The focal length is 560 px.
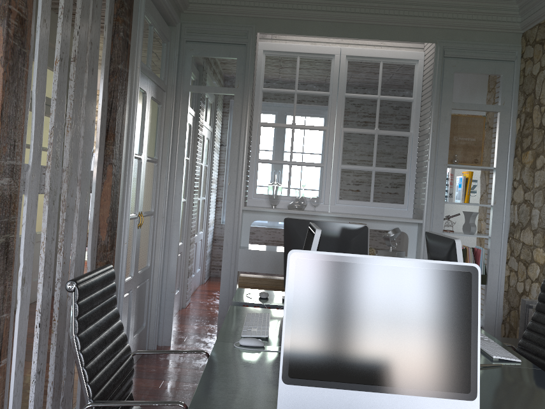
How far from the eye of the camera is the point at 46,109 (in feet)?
19.0

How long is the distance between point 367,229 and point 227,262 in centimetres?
198

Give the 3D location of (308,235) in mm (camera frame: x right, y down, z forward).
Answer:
(169, 145, 2702)

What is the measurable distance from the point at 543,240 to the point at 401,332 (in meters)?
3.09

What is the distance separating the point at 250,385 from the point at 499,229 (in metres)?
3.45

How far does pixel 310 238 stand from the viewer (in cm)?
250

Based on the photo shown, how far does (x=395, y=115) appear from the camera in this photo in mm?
5015

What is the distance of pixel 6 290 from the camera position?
6.36 feet

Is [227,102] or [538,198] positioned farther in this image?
[227,102]

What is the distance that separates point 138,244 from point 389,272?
2.84 m

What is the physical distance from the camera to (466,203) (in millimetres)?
4717

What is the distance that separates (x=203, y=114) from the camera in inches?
252

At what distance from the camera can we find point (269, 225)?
28.2 feet

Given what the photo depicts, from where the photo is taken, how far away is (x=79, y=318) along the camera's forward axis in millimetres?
1837

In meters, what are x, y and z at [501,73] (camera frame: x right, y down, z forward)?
(1.86, -1.07, 4.64)

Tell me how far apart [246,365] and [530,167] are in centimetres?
322

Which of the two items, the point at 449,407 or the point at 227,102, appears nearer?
the point at 449,407

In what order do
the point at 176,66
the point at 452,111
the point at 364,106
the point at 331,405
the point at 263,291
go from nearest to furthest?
the point at 331,405
the point at 263,291
the point at 176,66
the point at 364,106
the point at 452,111

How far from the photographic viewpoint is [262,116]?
5028mm

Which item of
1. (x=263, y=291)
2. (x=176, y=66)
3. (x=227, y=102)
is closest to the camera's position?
(x=263, y=291)

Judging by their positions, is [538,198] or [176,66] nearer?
[538,198]

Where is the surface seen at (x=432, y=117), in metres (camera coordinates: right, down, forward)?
(1.31, -0.71, 4.65)

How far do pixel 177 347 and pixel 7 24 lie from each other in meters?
3.41
